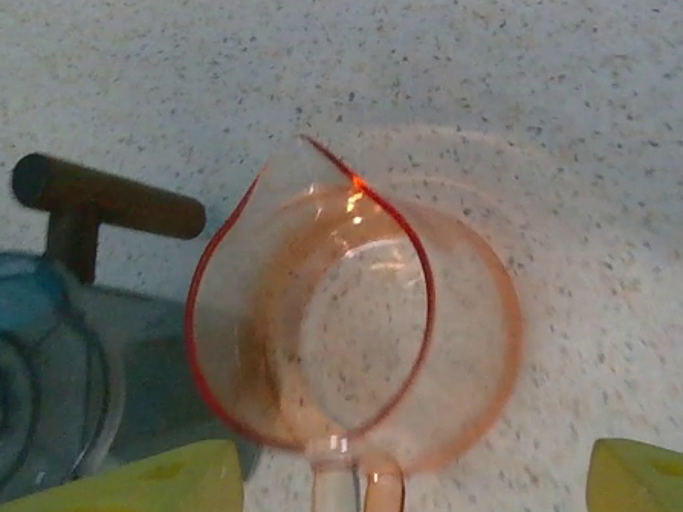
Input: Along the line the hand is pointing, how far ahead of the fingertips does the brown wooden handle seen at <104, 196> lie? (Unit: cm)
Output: 13 cm.
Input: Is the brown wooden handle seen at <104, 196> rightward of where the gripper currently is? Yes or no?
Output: No.
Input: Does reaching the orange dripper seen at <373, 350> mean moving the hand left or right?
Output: Left.
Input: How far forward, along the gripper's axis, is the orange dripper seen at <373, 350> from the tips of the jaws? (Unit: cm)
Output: 13 cm.
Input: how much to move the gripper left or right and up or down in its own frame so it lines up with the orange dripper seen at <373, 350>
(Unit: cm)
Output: Left: 1 cm / down: 7 cm.
